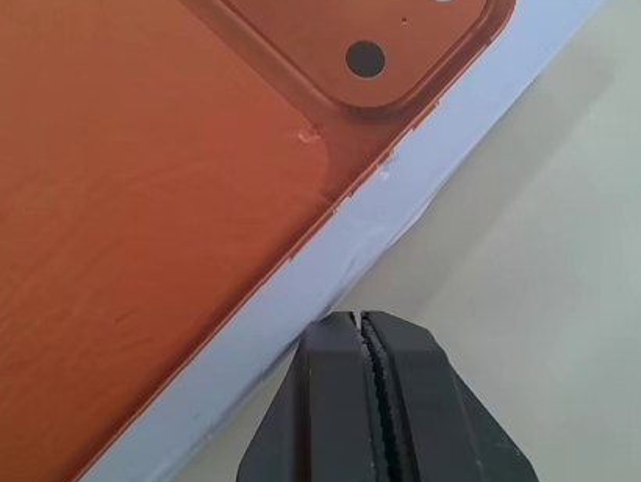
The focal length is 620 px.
Question: Which is closest to the camera between pixel [283, 22] and pixel [369, 365]?
Answer: pixel [369, 365]

Question: Which is closest to the camera between pixel [341, 376] and pixel [577, 152]?
Answer: pixel [341, 376]

Question: Which is closest to the camera between pixel [69, 462] and pixel [399, 288]?
Answer: pixel [69, 462]

Question: What's the depth of pixel [241, 290] in this frame (inches)?
Answer: roughly 3.7 inches

Question: From pixel [341, 376], how far is pixel [399, 288] (inches)?
Answer: roughly 2.0 inches

